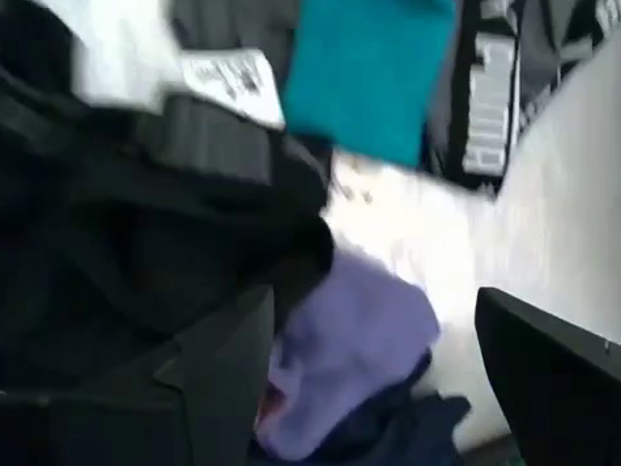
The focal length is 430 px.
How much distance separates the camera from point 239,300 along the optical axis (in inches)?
3.59

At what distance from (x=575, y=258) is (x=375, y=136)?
0.643ft

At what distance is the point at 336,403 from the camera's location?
0.194m

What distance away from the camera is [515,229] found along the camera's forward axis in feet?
0.954

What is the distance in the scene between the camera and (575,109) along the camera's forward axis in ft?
0.928

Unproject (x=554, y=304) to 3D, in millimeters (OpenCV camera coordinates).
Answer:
(187, 54, 311)

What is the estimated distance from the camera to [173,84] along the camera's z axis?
22.6 centimetres

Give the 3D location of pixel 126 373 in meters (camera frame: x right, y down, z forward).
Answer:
(-0.026, 0.020, 0.062)

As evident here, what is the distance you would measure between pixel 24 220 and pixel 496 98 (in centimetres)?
23.3

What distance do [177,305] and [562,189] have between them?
0.886 feet

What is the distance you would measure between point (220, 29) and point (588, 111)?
9.93 inches

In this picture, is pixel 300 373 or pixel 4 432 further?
pixel 300 373

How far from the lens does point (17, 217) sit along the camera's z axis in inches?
7.11

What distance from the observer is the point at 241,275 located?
18.3 cm

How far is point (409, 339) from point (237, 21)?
18.5 cm

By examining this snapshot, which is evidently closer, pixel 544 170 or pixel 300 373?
pixel 300 373

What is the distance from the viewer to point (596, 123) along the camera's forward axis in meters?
0.289

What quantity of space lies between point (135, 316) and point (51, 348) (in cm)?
3.9

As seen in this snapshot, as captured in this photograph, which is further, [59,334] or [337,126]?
[337,126]

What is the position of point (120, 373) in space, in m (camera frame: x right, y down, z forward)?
(-0.027, 0.020, 0.063)

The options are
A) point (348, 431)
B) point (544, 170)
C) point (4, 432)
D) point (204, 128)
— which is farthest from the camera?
point (544, 170)

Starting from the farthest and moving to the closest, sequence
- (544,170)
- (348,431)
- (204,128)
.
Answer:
(544,170) > (348,431) > (204,128)

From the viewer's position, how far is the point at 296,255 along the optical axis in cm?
18.2
